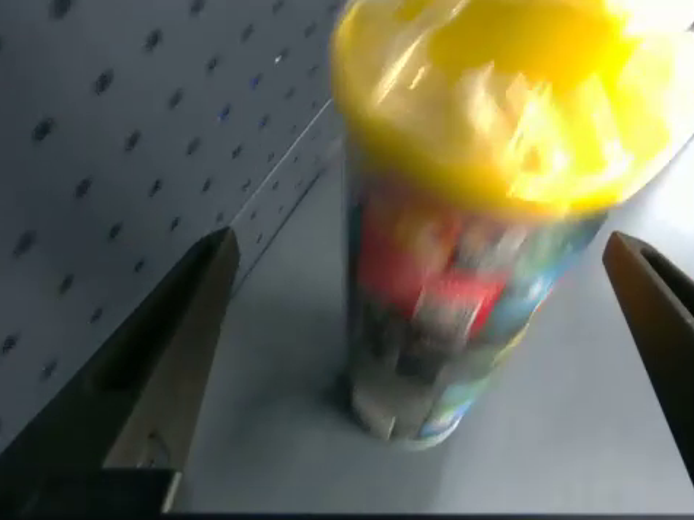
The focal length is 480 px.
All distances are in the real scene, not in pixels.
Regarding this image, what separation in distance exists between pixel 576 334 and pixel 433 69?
24.7cm

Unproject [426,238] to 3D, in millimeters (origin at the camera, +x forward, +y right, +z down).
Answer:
(96, 16, -4)

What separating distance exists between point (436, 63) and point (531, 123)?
0.065 ft

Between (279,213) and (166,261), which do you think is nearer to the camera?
(166,261)

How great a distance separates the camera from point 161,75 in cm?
19.5

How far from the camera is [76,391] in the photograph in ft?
0.264

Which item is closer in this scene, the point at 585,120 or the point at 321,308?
the point at 585,120

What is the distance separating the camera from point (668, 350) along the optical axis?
93 millimetres

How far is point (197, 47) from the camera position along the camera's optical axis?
208 mm

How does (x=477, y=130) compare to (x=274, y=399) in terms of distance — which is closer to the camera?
(x=477, y=130)

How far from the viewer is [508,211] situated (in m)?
0.082

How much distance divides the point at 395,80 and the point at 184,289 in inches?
2.40

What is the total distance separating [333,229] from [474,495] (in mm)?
187

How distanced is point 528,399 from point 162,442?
0.225 m

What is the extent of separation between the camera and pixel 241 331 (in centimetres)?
29.1

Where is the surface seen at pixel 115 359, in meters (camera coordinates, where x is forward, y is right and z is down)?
(0.087, -0.041, 0.018)

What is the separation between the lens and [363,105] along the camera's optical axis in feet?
0.276

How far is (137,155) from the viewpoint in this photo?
0.198 m

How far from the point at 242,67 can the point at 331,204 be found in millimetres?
125

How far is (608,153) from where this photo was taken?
77mm

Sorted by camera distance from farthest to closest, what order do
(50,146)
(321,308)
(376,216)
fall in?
(321,308)
(50,146)
(376,216)

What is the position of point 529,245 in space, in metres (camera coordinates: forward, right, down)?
(0.091, 0.036, -0.003)

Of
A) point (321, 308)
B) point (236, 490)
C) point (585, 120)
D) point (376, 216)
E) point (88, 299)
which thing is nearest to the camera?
point (585, 120)
